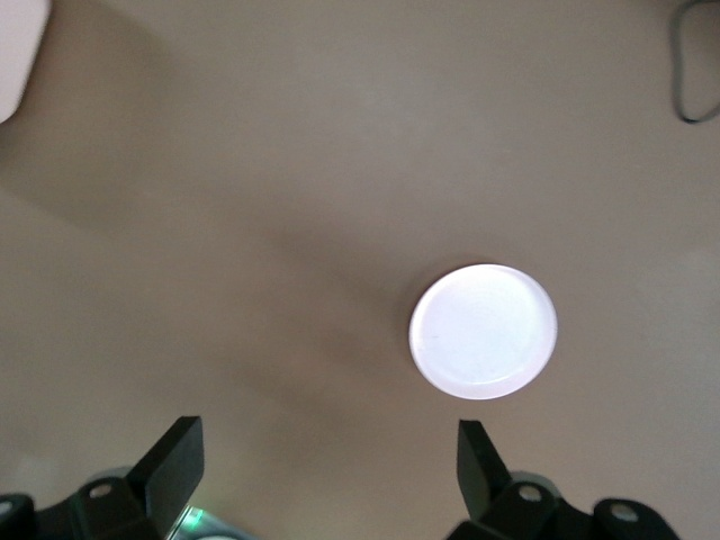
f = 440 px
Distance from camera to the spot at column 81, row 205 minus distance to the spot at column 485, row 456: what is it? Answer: 16.8 in.
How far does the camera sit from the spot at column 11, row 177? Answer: 21.4 in.
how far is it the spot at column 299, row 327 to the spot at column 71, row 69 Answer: 16.4 in.
